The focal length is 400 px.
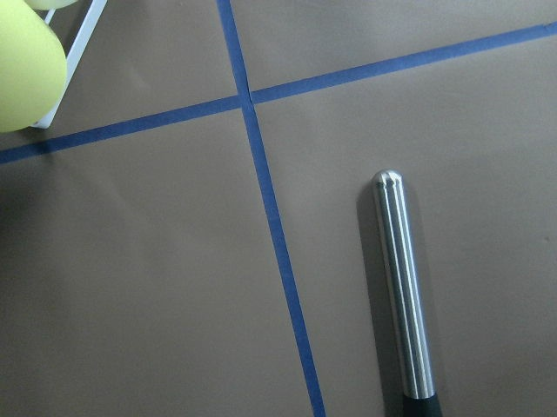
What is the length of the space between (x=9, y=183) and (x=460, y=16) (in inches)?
14.56

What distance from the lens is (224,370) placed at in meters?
0.327

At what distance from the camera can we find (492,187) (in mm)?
317

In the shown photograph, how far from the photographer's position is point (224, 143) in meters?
0.313

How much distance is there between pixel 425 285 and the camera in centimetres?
32.3

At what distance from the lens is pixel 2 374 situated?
32.6 cm

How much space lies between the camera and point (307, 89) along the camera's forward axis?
31.0 centimetres

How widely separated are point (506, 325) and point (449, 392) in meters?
0.071

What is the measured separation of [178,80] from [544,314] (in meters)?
0.344

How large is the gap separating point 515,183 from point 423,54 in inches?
4.89

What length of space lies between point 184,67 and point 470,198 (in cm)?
24.4

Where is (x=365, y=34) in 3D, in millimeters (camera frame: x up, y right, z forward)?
(134, 66, 306)

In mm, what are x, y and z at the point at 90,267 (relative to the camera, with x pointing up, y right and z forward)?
(-45, -148, 319)

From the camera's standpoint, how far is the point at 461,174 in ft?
1.036

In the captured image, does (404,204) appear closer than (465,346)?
Yes

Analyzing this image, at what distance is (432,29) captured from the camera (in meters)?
0.306

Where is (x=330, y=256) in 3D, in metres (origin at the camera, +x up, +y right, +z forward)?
(-0.036, 0.041, 0.320)

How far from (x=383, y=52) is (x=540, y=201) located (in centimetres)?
17.0

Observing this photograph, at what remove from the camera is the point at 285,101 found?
0.310 m
